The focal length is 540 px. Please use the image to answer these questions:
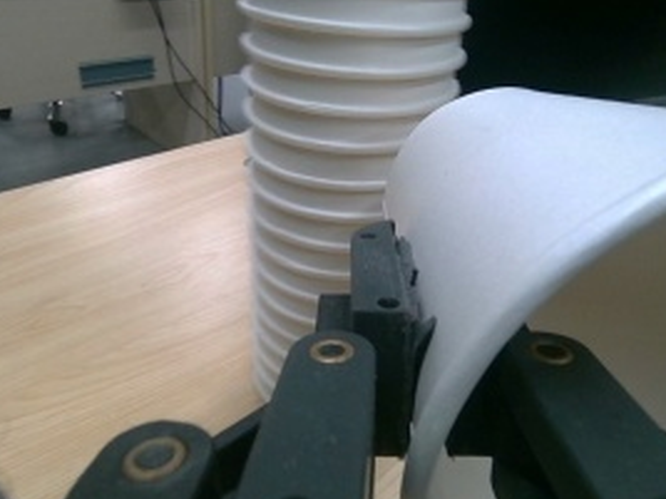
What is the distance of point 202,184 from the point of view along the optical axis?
49.8 cm

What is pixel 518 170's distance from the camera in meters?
0.08

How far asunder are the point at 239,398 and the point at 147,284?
12.1 cm

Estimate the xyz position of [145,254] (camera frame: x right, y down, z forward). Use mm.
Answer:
(-137, 3, 397)

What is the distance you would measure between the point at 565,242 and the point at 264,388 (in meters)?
0.24

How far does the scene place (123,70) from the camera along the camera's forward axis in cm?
150.0

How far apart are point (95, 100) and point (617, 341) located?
2.50 metres

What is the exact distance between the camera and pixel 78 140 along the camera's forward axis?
6.413 feet

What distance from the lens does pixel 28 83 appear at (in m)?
1.36

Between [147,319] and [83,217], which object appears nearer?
[147,319]

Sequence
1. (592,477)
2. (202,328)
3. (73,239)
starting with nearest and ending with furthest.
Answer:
(592,477) → (202,328) → (73,239)

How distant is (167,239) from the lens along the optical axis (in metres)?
0.42

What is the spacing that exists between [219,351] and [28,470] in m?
0.11

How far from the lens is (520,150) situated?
3.46 inches

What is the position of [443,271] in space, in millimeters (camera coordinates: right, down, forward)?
(18, 4, 85)

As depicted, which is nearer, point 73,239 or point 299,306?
point 299,306

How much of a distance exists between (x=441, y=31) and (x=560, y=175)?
0.13 m

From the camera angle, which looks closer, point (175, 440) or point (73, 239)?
point (175, 440)

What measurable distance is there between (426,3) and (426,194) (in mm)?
96

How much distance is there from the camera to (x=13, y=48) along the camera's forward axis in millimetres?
1297

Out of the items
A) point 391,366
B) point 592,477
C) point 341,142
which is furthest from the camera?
point 341,142

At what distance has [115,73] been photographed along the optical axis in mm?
1489

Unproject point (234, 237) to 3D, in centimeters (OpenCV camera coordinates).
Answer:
(-7.7, -1.0, 42.5)
